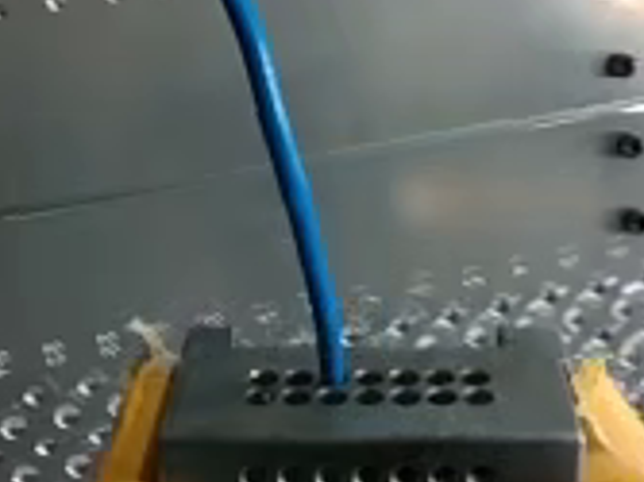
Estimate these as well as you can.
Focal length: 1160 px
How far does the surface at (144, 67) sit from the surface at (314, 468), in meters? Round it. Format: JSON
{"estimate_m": 0.32}
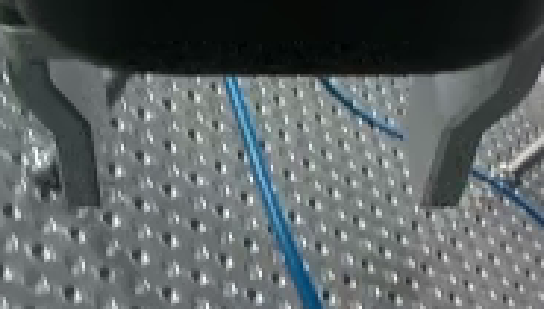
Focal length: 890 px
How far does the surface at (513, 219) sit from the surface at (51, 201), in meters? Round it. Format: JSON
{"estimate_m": 0.32}
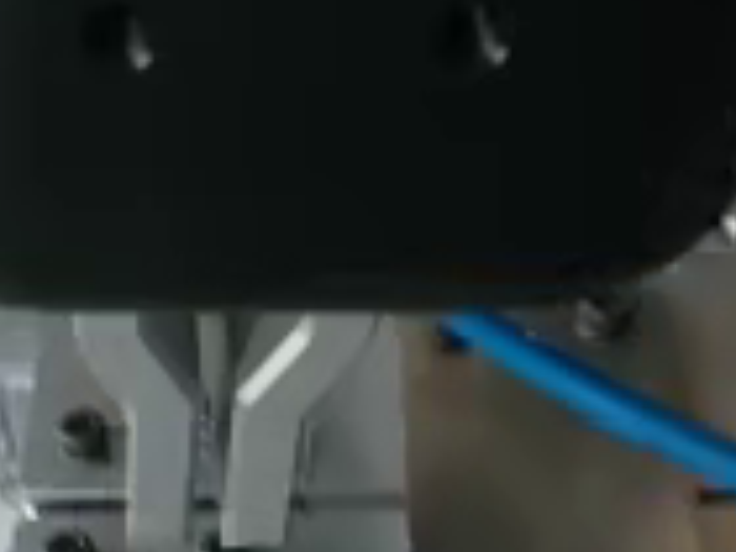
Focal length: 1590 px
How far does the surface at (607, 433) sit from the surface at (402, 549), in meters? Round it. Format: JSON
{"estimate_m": 0.05}
